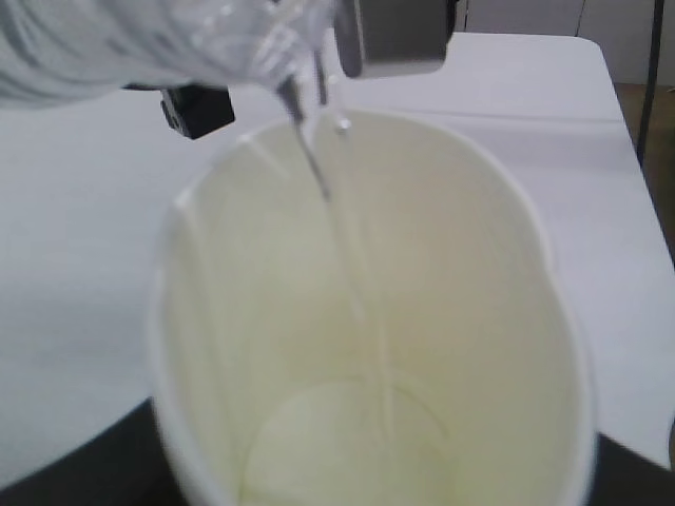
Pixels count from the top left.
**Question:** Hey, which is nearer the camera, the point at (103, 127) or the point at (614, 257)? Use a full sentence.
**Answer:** The point at (103, 127) and the point at (614, 257) differ in depth, and the closer of them is the point at (614, 257).

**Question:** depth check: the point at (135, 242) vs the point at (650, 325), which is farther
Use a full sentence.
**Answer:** Of the point at (135, 242) and the point at (650, 325), the camera is farther from the point at (135, 242).

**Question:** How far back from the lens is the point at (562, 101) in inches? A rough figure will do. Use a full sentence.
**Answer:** The camera is separated from the point at (562, 101) by 16 inches.

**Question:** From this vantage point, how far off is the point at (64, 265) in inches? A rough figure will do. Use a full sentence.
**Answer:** The distance between the camera and the point at (64, 265) comes out to 12 inches.

